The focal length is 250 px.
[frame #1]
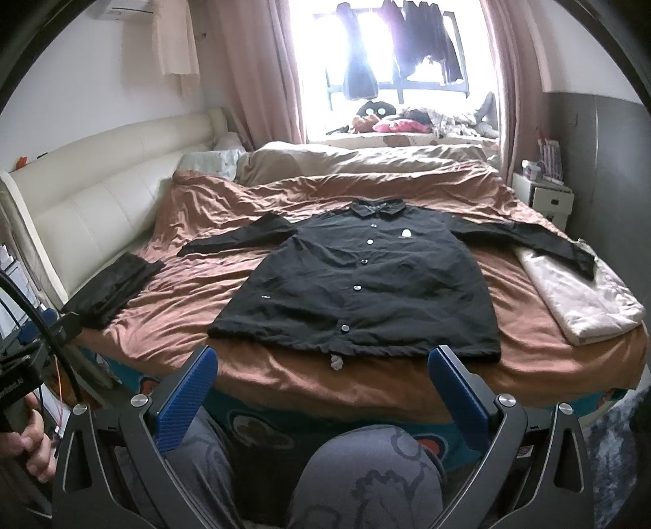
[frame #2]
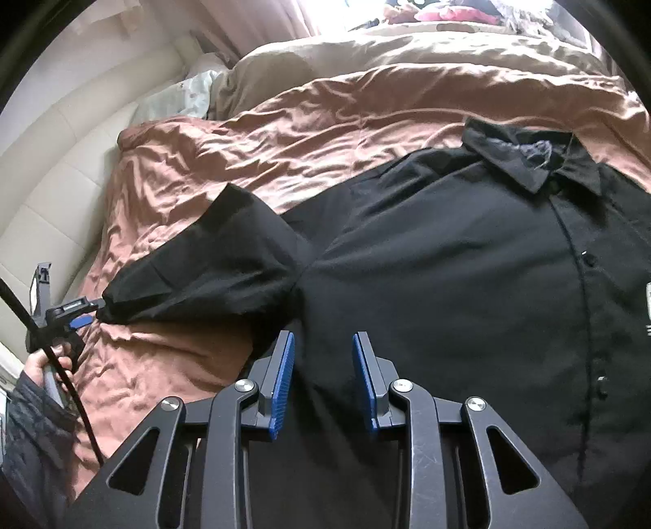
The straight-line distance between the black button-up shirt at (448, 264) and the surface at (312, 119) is 0.408 meters.
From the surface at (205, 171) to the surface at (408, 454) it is 0.553 meters.
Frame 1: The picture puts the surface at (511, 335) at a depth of 0.317 meters.
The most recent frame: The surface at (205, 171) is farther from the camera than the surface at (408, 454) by 0.408 meters.
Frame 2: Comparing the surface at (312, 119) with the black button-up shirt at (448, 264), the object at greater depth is the surface at (312, 119).
